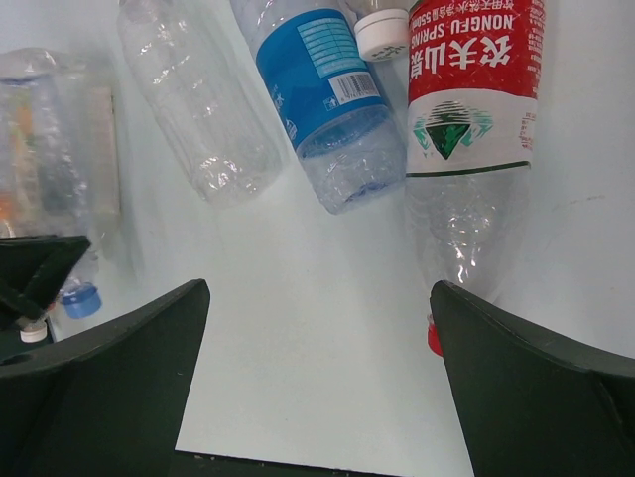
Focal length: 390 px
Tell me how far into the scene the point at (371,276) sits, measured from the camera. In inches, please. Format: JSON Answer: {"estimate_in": 11.2}
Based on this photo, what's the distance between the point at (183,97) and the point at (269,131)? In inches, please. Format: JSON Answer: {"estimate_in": 3.0}
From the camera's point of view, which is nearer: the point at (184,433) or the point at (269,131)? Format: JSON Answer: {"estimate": "point at (269,131)"}
